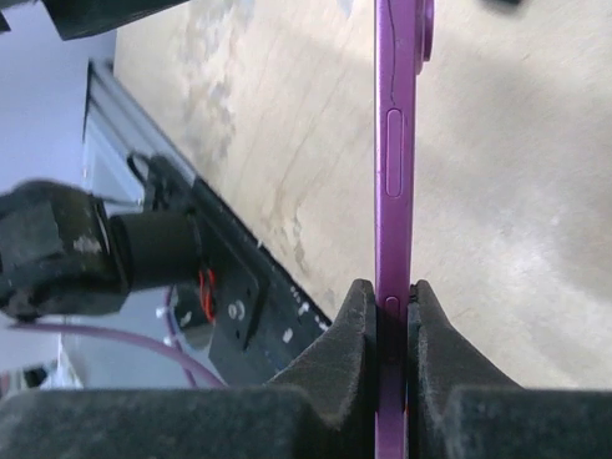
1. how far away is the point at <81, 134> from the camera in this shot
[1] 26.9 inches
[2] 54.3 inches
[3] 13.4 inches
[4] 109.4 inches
1
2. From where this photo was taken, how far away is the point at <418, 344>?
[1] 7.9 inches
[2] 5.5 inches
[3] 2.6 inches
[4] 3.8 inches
4
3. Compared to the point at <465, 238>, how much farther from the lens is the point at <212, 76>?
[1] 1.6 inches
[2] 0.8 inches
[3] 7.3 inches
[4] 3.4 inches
3
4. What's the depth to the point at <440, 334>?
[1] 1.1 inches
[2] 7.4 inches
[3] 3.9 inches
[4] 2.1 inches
3
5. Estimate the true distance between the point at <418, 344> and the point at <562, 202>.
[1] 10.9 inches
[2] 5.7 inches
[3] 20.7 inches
2
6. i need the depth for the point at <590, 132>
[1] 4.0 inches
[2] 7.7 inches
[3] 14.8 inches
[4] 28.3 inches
2
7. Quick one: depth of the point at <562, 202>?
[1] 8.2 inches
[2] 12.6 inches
1
